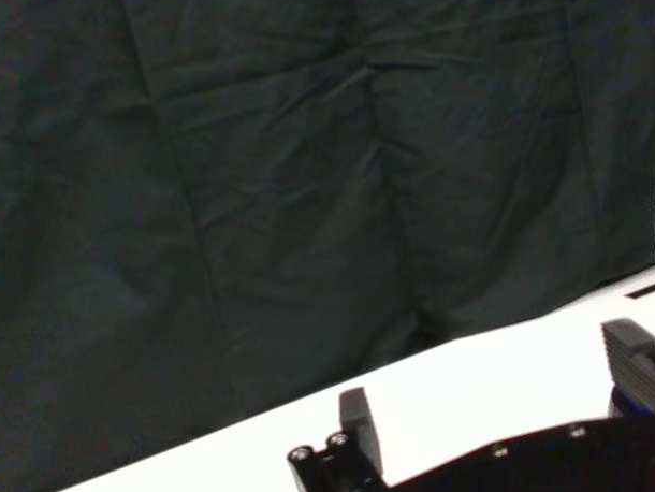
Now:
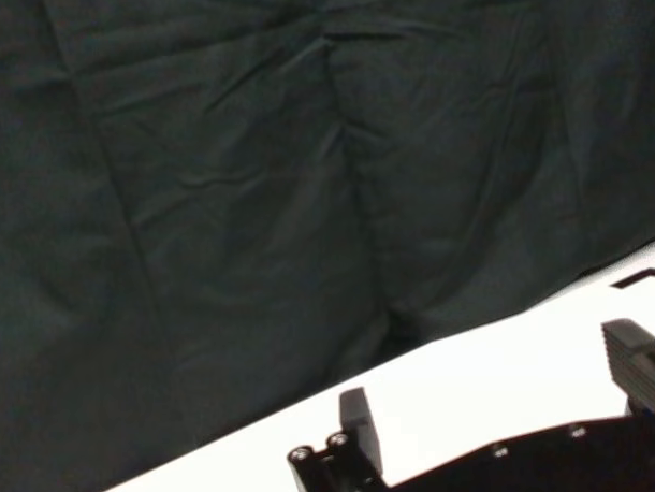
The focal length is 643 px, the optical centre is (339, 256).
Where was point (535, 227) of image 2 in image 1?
[555, 239]
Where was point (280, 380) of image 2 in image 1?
[318, 366]
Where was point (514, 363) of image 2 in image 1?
[526, 361]
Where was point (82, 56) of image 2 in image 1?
[163, 85]
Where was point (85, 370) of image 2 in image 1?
[154, 346]
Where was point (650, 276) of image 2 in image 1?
out of view
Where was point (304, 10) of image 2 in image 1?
[351, 44]
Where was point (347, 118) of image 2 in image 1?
[385, 138]
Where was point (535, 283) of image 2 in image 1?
[553, 290]
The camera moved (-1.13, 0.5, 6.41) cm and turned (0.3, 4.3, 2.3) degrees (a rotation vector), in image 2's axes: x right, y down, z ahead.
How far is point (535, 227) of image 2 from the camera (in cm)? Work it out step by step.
In image 1: (555, 239)
Lens distortion: small
Corrected for the turn = (555, 239) rotated by (-0.3, -4.3, -2.3) degrees = (502, 235)
Parallax in x = 502 - 535 = -33 px
Pixels from centre = 502 - 339 = 163 px
Depth = (focal length × move right - pixels from centre × move ahead) / parallax = (643 × (-1.13) - 163 × 6.41) / (-33) = (-726.59 - 1044.83) / (-33) = -1771.42 / (-33) = 53.7 cm
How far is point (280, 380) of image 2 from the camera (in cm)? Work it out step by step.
In image 1: (318, 366)
Lens distortion: small
Corrected for the turn = (318, 366) rotated by (-0.3, -4.3, -2.3) degrees = (274, 372)
Parallax in y = 372 - 380 = -8 px, too small to triangulate
Depth by eye ≈ 48.5 cm
